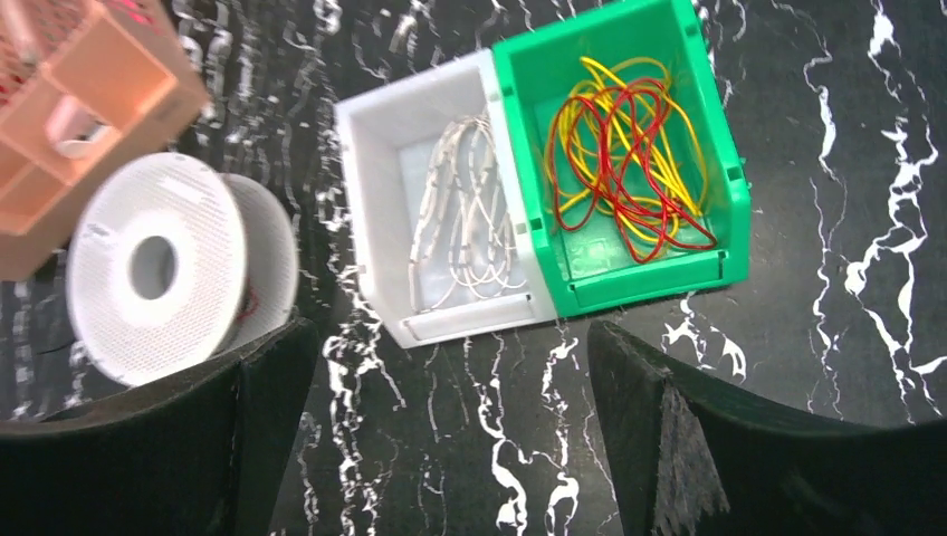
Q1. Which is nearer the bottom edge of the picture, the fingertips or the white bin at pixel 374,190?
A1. the fingertips

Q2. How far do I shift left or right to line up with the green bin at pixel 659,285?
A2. 12.7 cm right

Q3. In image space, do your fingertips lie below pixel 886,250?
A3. yes

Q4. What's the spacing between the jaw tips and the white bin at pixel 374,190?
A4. 23.0 cm

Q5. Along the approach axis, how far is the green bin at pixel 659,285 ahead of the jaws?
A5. 10.8 cm

